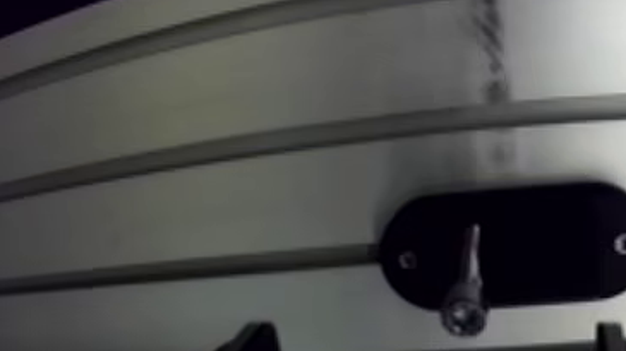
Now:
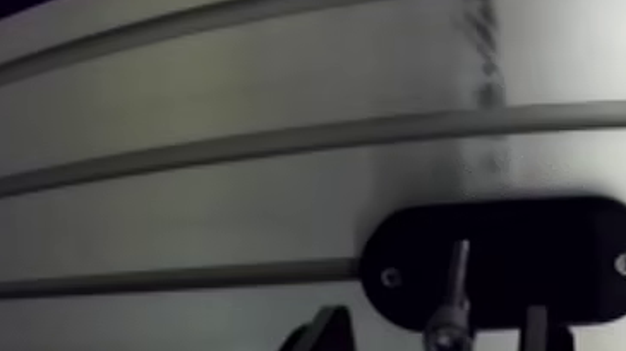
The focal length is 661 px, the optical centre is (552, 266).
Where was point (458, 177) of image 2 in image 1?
[469, 167]
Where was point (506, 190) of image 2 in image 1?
[514, 179]
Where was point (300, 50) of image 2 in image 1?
[321, 53]
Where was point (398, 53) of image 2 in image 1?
[412, 55]
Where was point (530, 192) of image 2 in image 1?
[535, 180]
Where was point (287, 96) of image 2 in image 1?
[309, 95]
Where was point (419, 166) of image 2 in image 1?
[432, 158]
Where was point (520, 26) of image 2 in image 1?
[523, 28]
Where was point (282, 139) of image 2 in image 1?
[304, 135]
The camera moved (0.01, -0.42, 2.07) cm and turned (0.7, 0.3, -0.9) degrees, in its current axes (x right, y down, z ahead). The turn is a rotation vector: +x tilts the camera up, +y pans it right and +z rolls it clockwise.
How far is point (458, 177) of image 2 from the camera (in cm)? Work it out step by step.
Match in image 1: (469, 167)
Lens distortion: small
Without the rotation = (469, 167) rotated by (-0.7, -0.3, 0.9) degrees = (467, 174)
Parallax in x = 467 - 458 = 9 px, too small to triangulate
Depth by eye ≈ 22.4 cm
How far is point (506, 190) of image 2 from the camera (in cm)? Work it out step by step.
Match in image 1: (514, 179)
Lens distortion: small
Without the rotation = (514, 179) rotated by (-0.7, -0.3, 0.9) degrees = (512, 187)
Parallax in x = 512 - 506 = 6 px, too small to triangulate
Depth by eye ≈ 22.7 cm
